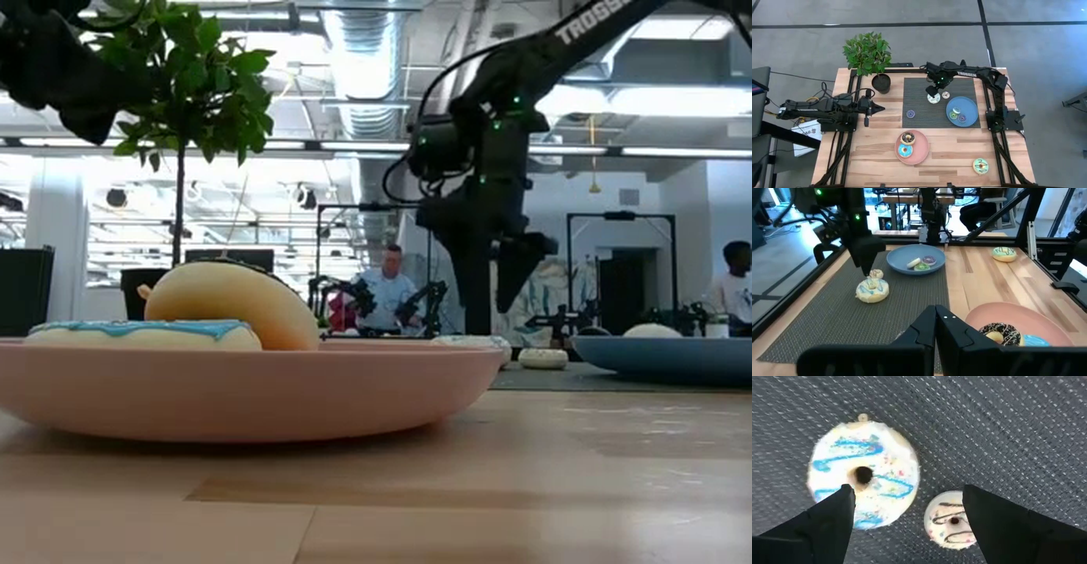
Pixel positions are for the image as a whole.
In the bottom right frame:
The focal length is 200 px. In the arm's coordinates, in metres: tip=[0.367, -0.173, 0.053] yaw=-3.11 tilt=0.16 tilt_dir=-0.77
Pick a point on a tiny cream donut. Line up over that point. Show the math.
Tiny cream donut: at (952, 521)
Going straight down, the gripper lands at: (911, 479)
Offset right in the picture: about 0.033 m
Offset up in the picture: about -0.038 m
Picture right, in the arm's axes = (cos(yaw), sin(yaw)) = (cos(-3.11), sin(-3.11)) = (-1.000, -0.032)
Picture up, in the arm's axes = (-sin(yaw), cos(yaw)) = (0.032, -1.000)
Move = offset right * picture right + offset up * picture up = 0.033 * (-1.000, -0.032) + (-0.038) * (0.032, -1.000) = (-0.034, 0.037) m
New position = tip + move = (0.367, -0.173) + (-0.034, 0.037) = (0.333, -0.136) m
Length of the move = sqrt((-0.034)^2 + 0.037^2) = 0.050 m
Lined up before the move (within 0.02 m)? 0.050 >= 0.02, so no
